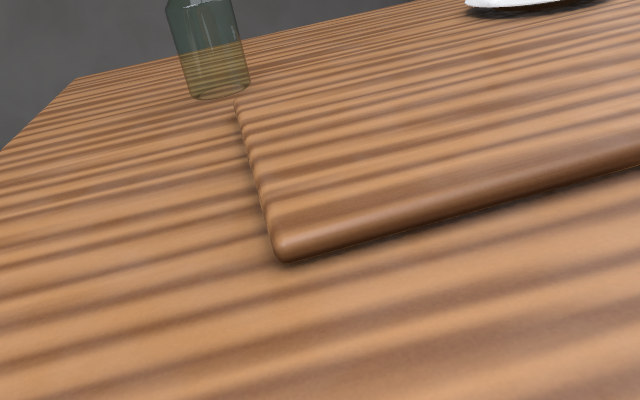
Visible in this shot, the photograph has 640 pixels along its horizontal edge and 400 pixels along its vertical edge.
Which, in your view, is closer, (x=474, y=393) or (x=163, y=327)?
(x=474, y=393)

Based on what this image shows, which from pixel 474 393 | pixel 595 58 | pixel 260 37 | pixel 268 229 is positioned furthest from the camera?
pixel 260 37

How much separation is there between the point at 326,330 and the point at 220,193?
0.643 feet

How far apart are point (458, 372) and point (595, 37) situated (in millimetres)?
476

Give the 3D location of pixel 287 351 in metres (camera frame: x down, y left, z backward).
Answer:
(0.069, 0.015, -0.237)

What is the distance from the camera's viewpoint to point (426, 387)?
0.204 m

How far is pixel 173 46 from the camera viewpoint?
418.8cm

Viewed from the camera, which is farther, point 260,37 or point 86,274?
point 260,37

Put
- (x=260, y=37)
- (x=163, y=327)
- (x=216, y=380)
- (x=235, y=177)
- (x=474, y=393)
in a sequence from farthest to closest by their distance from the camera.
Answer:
(x=260, y=37)
(x=235, y=177)
(x=163, y=327)
(x=216, y=380)
(x=474, y=393)

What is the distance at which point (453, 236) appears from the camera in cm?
29.5

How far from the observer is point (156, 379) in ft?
0.775

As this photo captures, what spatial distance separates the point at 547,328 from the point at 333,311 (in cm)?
9.7

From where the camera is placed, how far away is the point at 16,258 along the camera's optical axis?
374 millimetres

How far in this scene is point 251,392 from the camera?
21.9 cm

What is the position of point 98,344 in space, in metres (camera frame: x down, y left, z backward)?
(0.075, 0.114, -0.267)

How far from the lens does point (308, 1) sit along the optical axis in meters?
4.272

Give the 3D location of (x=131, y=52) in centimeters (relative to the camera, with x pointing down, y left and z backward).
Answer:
(-118.1, 150.9, -413.8)

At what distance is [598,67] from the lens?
0.456 meters

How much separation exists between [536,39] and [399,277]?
433 millimetres

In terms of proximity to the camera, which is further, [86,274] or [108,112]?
[108,112]

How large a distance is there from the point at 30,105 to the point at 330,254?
455.2 centimetres

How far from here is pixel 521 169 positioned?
0.313 meters

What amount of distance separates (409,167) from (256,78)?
18.24 inches
